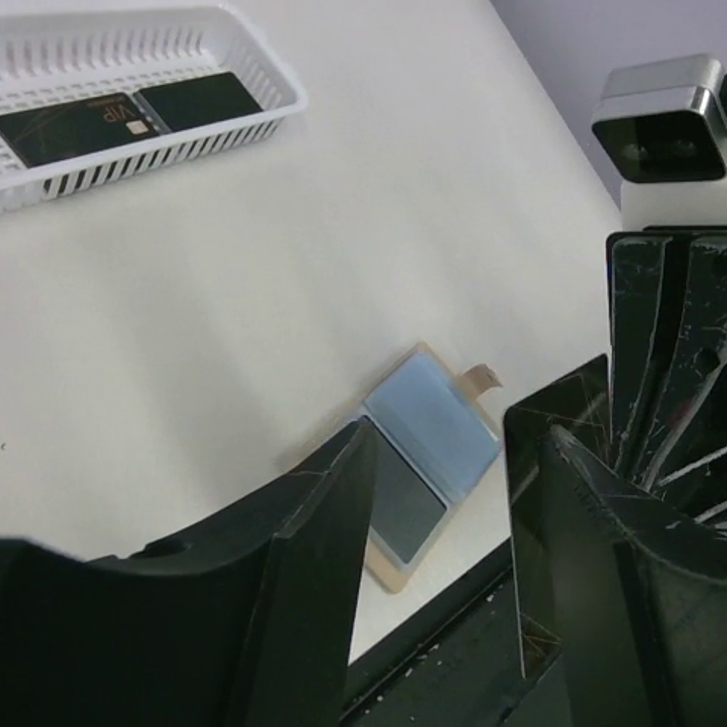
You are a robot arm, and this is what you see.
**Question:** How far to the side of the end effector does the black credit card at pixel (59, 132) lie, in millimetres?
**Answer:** left by 236

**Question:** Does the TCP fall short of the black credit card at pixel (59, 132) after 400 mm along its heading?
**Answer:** no

